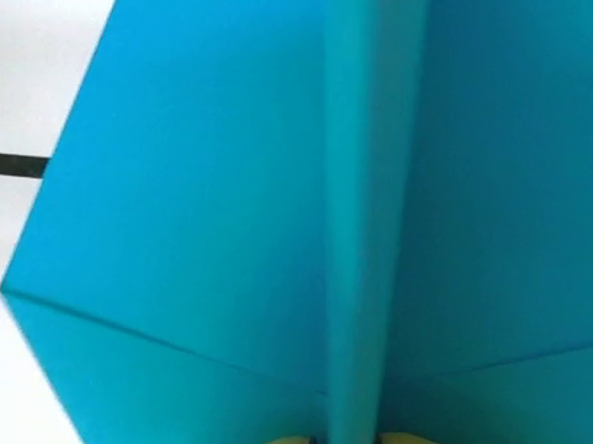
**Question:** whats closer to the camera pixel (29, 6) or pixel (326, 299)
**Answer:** That would be pixel (326, 299).

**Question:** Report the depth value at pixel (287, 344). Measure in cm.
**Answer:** Its depth is about 8.5 centimeters.

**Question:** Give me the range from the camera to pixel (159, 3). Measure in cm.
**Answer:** Estimated at 9.2 centimeters.

